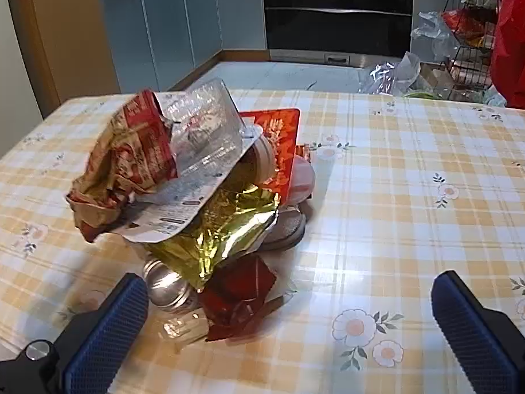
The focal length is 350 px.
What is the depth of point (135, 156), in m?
0.258
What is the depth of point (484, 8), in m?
1.147
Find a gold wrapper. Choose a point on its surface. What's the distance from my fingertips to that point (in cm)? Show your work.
Where the fingertips would meet: at (294, 275), depth ≈ 12.9 cm
Gold wrapper: at (241, 210), depth ≈ 29.8 cm
Ahead = object depth − fingertip depth = 29.8 − 12.9 = 16.9 cm
Right of the fingertips ≈ -4.4 cm
Down from the fingertips ≈ -0.9 cm
Distance = √(ahead² + right² + down²) = √(16.9² + (-4.4)² + (-0.9)²) = 17.5 cm
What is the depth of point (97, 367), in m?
0.075
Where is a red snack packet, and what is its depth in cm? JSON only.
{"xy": [238, 288], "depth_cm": 26.2}
